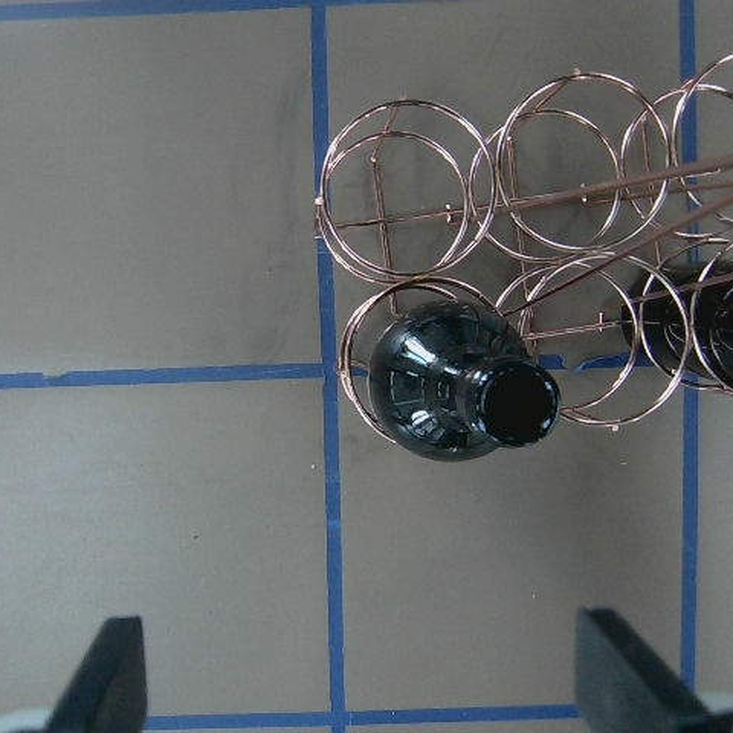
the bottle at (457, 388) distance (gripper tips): 10.6 centimetres.
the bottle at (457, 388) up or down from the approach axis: Up.
